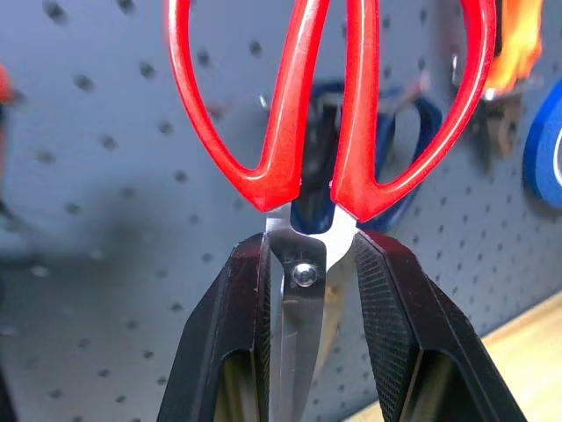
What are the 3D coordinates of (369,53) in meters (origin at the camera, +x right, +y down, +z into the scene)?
(0.022, -0.040, 0.085)

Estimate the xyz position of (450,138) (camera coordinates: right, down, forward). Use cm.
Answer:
(4.7, -2.1, 9.5)

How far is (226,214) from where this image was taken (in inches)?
7.79

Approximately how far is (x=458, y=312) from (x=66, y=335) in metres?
0.208

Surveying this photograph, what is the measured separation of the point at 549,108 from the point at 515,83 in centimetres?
5.4

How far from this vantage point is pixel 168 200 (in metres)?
0.182

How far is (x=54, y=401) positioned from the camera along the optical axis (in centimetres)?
21.3

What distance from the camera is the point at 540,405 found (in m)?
0.284

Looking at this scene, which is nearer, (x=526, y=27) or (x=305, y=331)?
(x=305, y=331)

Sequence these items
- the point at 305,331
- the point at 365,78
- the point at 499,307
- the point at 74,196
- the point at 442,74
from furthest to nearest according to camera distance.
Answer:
1. the point at 499,307
2. the point at 442,74
3. the point at 74,196
4. the point at 305,331
5. the point at 365,78

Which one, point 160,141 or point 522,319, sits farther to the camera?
point 522,319

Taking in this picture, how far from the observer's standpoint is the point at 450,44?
0.209 metres

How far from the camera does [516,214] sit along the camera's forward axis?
0.999ft

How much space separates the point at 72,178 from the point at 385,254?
0.486 feet

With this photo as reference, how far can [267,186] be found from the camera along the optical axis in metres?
0.093

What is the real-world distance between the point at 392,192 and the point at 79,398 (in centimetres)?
23.5

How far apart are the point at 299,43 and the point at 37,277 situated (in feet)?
0.570

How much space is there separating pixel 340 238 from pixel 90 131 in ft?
0.413

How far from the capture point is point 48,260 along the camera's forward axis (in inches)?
6.83

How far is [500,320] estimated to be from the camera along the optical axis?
1.173 feet

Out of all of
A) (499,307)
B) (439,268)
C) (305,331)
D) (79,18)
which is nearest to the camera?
(305,331)

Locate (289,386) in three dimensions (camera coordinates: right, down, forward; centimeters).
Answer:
(0.3, 5.6, 11.2)

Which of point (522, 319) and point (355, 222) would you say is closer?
point (355, 222)
